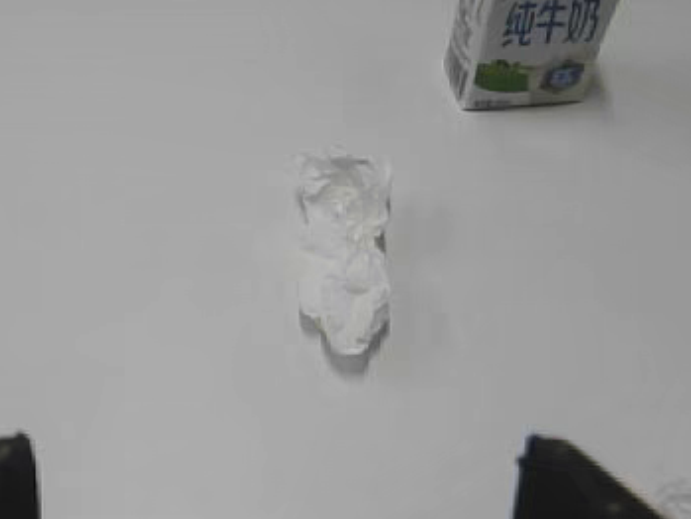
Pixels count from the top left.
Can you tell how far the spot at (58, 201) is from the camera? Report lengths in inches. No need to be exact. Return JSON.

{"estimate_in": 17}

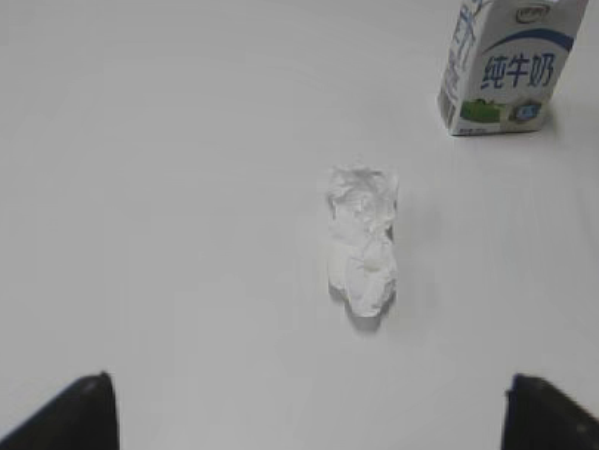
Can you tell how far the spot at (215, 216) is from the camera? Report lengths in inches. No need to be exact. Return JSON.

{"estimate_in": 17}

